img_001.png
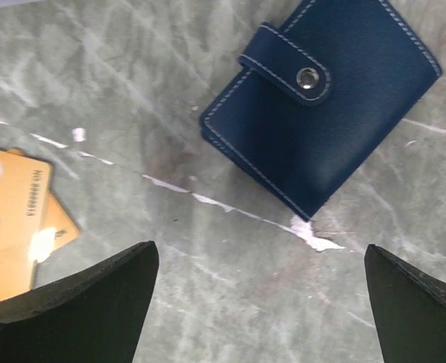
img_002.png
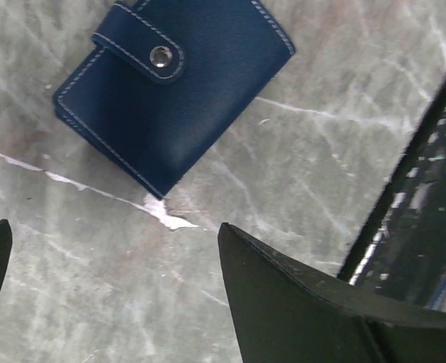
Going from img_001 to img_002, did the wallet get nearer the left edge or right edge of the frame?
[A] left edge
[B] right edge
A
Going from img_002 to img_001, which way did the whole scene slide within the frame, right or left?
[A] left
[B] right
B
